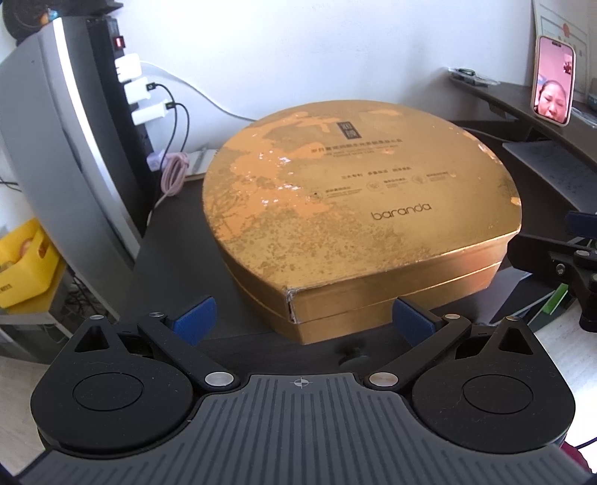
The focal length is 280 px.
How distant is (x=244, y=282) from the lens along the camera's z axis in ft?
0.80

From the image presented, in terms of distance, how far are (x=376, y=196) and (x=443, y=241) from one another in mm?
75

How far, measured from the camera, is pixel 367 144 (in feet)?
1.03

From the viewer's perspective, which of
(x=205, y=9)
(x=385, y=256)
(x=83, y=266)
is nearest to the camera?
(x=385, y=256)

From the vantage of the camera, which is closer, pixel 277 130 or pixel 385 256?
pixel 385 256

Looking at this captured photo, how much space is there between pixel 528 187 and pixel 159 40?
0.79 m

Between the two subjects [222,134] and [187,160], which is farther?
[222,134]

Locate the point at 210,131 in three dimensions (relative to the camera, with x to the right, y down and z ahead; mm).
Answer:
(-213, -231, 576)

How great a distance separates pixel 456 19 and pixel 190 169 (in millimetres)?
723

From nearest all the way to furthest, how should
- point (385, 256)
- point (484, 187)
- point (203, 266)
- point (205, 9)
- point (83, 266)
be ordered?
1. point (385, 256)
2. point (484, 187)
3. point (203, 266)
4. point (205, 9)
5. point (83, 266)

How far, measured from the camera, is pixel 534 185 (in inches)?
15.83

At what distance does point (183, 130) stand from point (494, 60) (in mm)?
835

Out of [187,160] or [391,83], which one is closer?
[187,160]

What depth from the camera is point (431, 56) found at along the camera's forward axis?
0.52m

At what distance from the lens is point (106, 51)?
0.32 metres

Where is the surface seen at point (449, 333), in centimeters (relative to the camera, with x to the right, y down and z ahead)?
(4.9, 3.4, 8.1)

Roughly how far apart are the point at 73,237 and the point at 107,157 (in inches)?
7.58

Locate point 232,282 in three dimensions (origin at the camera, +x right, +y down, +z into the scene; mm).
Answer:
(-85, 57, 318)

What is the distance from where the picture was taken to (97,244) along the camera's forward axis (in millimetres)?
447

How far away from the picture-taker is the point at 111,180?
0.40 m

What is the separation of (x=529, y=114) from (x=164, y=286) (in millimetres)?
652

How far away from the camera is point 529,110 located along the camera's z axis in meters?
0.36

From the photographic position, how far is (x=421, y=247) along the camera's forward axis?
20.8cm
